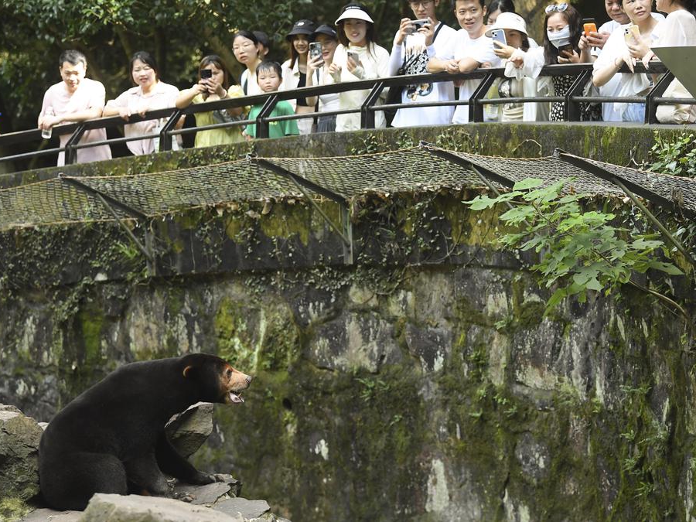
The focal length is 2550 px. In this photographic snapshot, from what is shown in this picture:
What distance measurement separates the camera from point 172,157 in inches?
899

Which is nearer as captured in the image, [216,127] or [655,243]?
[655,243]

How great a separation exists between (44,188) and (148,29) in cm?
1219

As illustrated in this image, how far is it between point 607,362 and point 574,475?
111cm

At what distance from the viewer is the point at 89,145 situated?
956 inches

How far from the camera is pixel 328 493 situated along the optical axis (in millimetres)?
21287

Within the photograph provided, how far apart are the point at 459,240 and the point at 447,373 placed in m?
1.18

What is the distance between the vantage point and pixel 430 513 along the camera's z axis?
1990 cm

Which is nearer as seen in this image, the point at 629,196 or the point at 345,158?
the point at 629,196

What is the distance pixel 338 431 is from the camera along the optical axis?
69.4ft

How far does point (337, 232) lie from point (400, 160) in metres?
3.59

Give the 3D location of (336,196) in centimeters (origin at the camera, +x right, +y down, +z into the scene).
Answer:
(-9, -51, 2035)

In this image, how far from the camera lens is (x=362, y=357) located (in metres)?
20.8

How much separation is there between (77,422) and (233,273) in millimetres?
7428

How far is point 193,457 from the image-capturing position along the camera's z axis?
22.8 metres

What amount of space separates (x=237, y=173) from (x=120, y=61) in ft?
70.4

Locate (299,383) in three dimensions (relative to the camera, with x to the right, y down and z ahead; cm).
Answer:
(-41, 104, 2165)

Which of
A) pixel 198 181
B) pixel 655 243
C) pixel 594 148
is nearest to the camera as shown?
pixel 655 243

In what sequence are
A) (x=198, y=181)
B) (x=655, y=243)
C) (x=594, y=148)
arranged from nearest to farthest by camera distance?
(x=655, y=243)
(x=594, y=148)
(x=198, y=181)

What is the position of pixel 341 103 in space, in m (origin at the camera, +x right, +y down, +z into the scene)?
(-0.06, -1.34, 21.68)

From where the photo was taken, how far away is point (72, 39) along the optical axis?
1323 inches

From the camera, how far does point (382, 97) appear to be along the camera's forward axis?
21045 millimetres

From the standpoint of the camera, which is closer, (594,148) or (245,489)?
(594,148)
